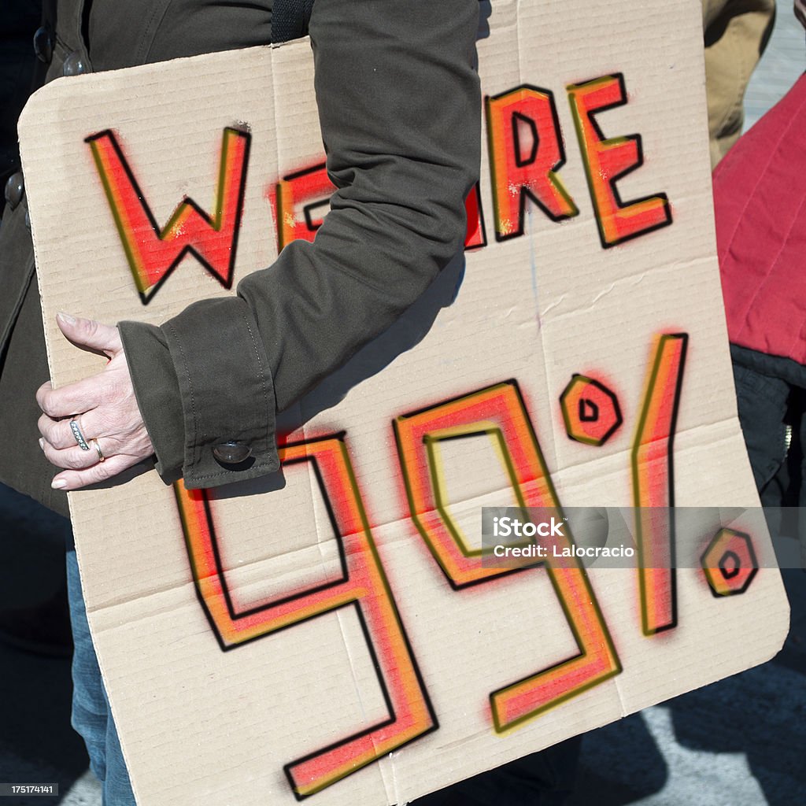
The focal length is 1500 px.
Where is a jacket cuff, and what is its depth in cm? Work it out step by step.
Pixel: (210, 397)
Edge pixels: (204, 300), (216, 485)
Size in the image = √((216 - 204)² + (485 - 300)²) = 185 px
True size ≈ 13.0 cm
Distance = focal length × true size / size in the image = 1500 × 13.0 / 185 = 105.4 cm
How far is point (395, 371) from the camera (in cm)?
117.2
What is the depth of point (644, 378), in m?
1.245
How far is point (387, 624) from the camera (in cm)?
118.9
